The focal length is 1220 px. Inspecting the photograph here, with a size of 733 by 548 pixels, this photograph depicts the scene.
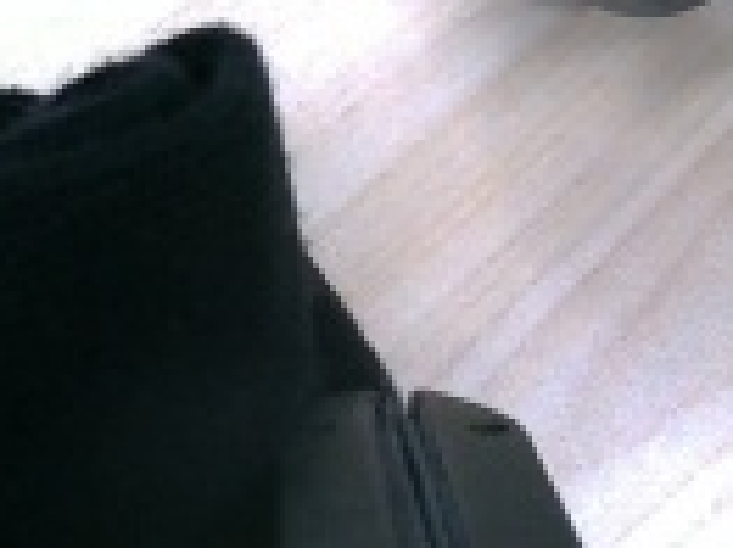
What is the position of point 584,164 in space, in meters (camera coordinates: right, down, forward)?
(0.023, -0.011, 0.136)

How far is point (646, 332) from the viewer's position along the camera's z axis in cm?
13.7

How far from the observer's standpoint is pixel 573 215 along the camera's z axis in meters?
0.135

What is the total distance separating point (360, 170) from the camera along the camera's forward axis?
12.6 centimetres

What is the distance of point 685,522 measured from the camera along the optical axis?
0.450 ft

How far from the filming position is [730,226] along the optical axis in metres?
0.142

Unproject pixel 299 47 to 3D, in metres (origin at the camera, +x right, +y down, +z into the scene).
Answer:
(-0.007, -0.022, 0.124)

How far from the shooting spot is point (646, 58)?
5.49 inches

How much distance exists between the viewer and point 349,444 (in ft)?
0.298

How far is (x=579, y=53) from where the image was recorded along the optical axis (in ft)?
0.447

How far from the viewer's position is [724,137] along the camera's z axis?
0.143 meters
